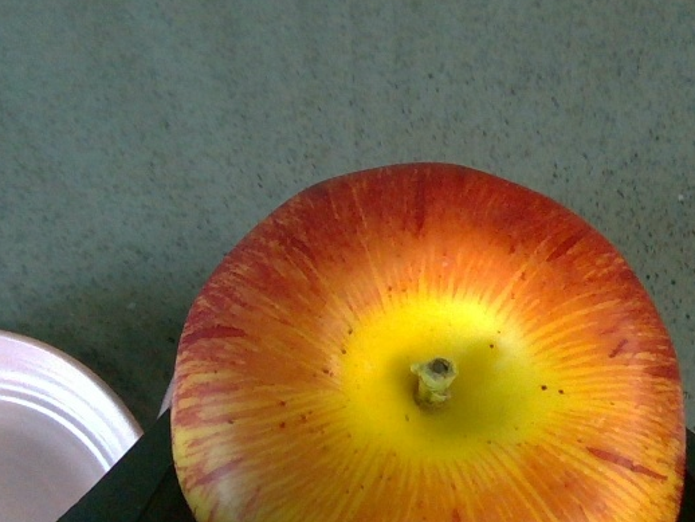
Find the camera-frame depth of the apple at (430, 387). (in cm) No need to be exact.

7

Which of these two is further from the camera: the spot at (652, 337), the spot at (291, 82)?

spot at (291, 82)

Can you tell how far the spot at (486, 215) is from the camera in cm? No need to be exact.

7

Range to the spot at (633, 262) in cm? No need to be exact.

24

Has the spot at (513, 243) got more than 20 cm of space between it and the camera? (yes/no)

No

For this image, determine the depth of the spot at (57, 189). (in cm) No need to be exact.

27

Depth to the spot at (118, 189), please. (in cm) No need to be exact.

27

